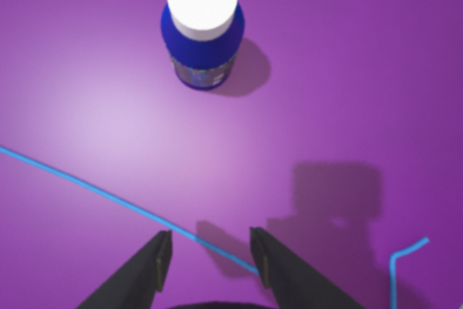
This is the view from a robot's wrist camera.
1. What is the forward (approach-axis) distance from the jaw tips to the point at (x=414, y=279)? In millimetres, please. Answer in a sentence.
Along where the gripper points, the separation between its tips and the point at (x=414, y=279) is 51 mm.
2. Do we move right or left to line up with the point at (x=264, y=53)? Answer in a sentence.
Relative to the end effector, the point at (x=264, y=53) falls on the right.
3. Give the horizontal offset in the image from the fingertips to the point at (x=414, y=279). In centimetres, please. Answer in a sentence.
The lateral move that lines the hand up with the point at (x=414, y=279) is 14.9 cm right.
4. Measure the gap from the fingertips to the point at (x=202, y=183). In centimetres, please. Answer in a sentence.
The gap from the gripper tips to the point at (x=202, y=183) is around 5.9 cm.
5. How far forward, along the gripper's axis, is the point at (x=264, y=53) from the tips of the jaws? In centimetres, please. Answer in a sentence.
Only counting the approach direction, the point at (x=264, y=53) is forward of the fingertip plane by 6.0 cm.
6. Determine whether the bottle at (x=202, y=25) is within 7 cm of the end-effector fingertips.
no
